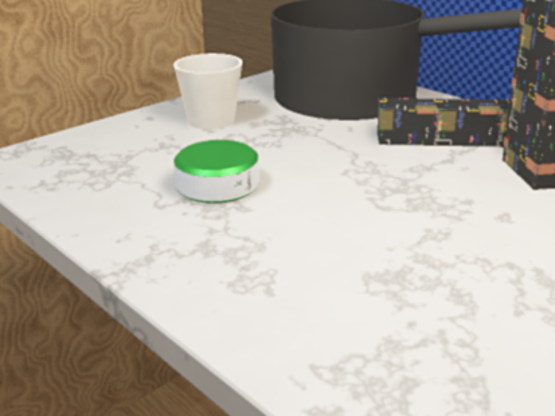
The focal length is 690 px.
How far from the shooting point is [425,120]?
769mm

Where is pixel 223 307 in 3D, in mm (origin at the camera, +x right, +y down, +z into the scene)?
(-40, 74, 522)

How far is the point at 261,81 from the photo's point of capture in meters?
1.003

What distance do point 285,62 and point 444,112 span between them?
0.709 ft

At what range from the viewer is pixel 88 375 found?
4.644 feet

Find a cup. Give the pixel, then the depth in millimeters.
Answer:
(208, 89), 803 millimeters

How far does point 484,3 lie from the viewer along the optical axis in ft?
3.524

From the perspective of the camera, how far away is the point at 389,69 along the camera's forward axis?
2.741ft

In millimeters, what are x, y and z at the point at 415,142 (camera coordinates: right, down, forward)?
(157, -74, 783)

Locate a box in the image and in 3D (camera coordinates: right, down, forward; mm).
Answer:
(442, 122), at (185, -96, 769)

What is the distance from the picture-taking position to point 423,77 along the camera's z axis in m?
1.209

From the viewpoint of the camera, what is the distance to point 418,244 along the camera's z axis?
59.7 cm

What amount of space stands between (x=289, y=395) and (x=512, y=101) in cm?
42.0

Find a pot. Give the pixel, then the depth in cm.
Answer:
[356,58], 81.7 cm

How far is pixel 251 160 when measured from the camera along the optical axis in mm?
673

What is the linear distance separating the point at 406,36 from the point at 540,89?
0.226 metres

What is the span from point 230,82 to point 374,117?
0.187 meters
